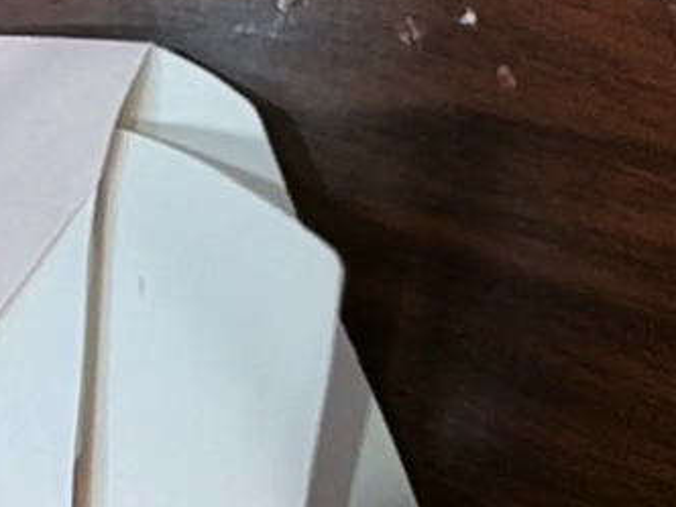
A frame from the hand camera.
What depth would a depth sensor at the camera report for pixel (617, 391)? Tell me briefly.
Pixel (617, 391) is at a depth of 7.0 cm.
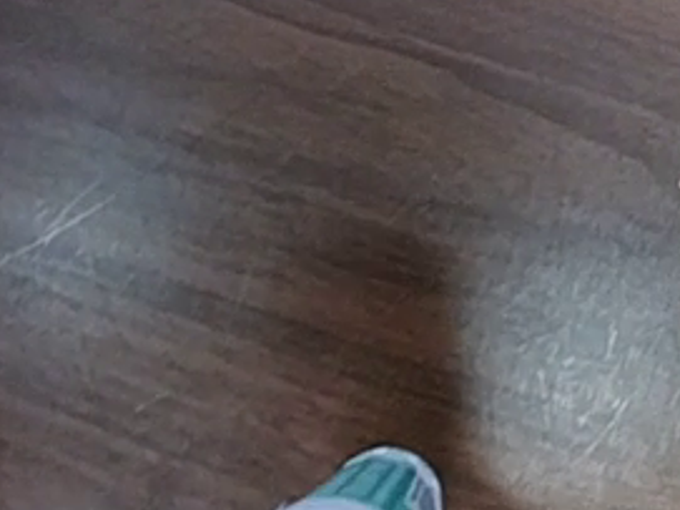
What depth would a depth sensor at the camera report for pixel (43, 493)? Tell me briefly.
Pixel (43, 493) is at a depth of 18.8 cm.
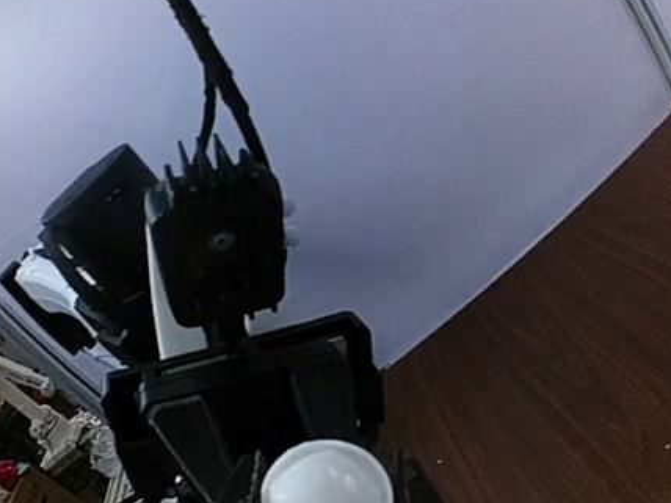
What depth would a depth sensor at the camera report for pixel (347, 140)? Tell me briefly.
Pixel (347, 140) is at a depth of 67.0 cm.
